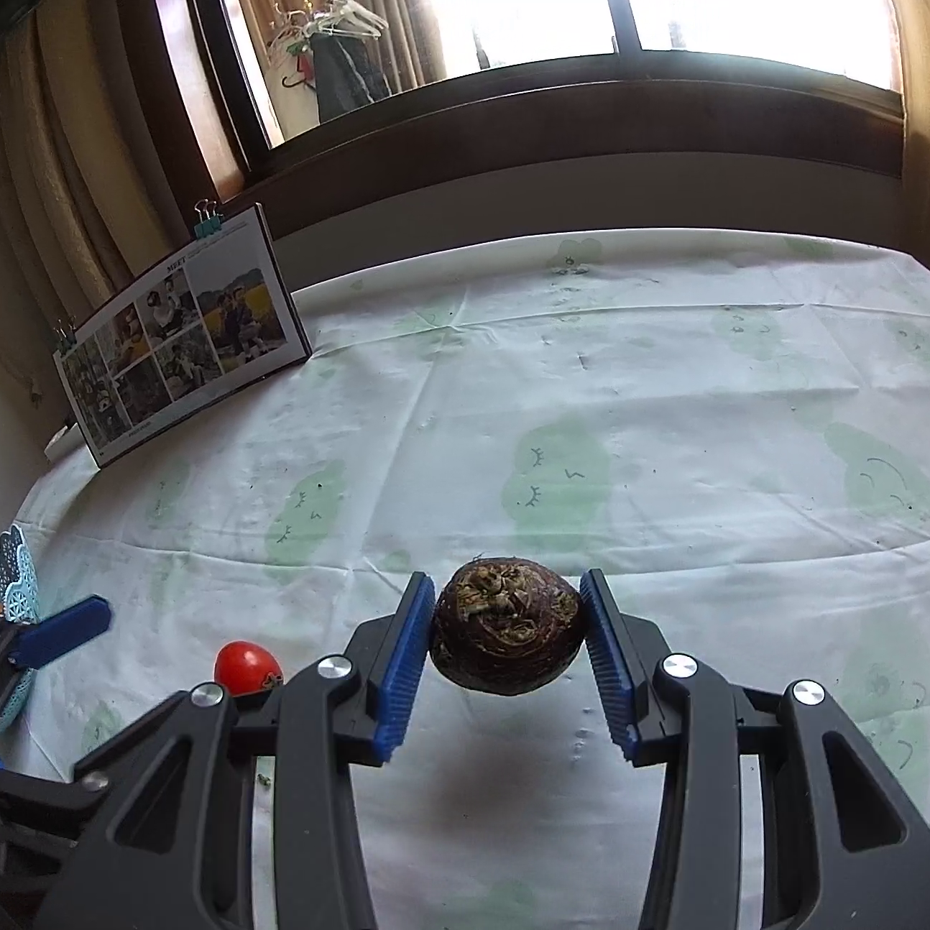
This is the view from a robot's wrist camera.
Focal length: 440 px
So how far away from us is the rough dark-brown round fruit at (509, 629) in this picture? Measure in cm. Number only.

10.2

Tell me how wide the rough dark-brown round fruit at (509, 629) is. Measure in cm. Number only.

3.9

